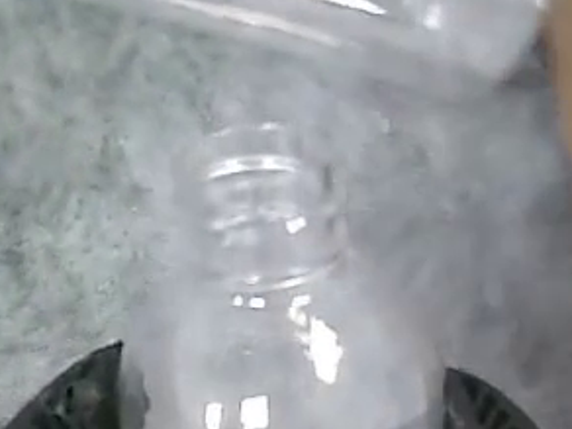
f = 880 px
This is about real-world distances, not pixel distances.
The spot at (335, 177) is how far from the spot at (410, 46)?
~1.2 in
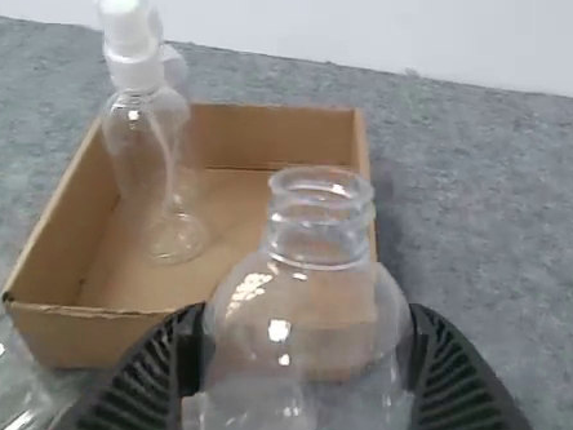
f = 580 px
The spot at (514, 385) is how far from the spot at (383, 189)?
~5.7 in
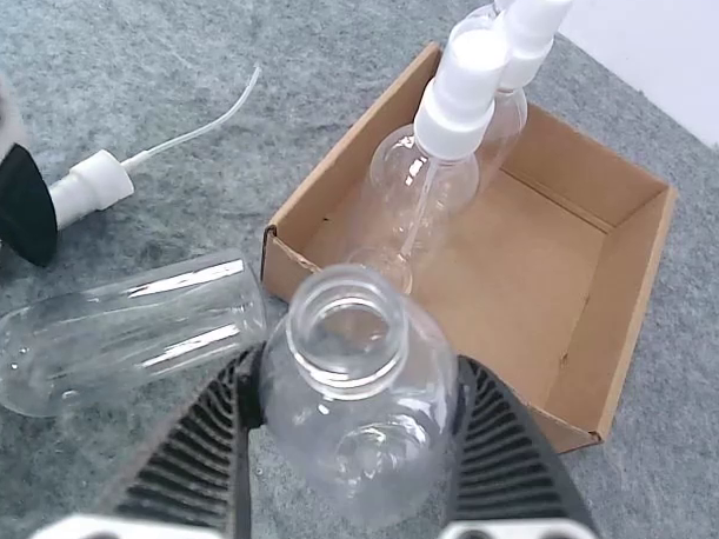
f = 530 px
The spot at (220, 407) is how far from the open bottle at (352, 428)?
~1.1 in
